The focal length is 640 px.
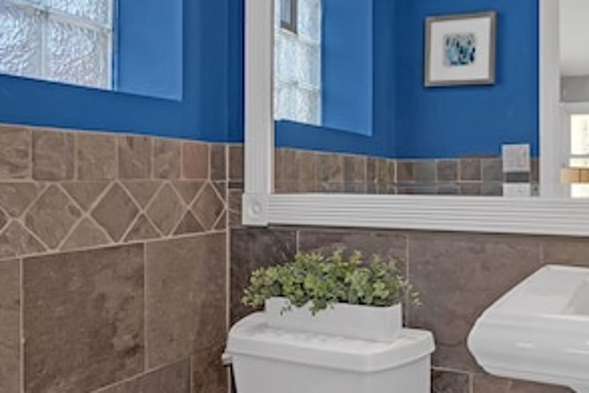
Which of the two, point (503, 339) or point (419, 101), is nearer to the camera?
point (503, 339)

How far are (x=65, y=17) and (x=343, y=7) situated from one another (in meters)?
0.70

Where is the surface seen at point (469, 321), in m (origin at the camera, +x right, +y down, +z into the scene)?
(0.40, 0.29, 1.44)

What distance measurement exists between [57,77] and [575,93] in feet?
3.97

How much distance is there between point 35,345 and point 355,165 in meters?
0.83

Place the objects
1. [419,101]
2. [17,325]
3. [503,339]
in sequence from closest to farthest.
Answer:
1. [503,339]
2. [17,325]
3. [419,101]

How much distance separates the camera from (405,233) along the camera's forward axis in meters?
1.54

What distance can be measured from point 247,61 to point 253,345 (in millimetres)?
779

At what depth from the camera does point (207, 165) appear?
5.66 feet

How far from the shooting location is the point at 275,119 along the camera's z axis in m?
1.76

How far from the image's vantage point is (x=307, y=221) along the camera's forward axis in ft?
5.48

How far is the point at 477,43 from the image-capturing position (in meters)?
1.48

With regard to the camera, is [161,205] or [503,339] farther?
[161,205]

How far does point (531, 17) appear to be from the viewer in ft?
4.58

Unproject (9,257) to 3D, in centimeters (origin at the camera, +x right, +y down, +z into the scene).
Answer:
(-54, 11, 127)

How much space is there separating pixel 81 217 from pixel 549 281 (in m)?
0.96

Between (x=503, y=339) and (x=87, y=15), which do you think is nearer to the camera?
(x=503, y=339)

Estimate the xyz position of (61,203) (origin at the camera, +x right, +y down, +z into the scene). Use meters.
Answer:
(-0.47, 0.01, 1.37)

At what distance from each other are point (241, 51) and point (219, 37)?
75 mm

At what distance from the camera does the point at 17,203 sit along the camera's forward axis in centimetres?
129

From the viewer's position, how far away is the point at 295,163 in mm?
1730

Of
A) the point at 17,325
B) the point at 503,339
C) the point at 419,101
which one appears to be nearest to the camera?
the point at 503,339

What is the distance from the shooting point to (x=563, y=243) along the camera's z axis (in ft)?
4.34
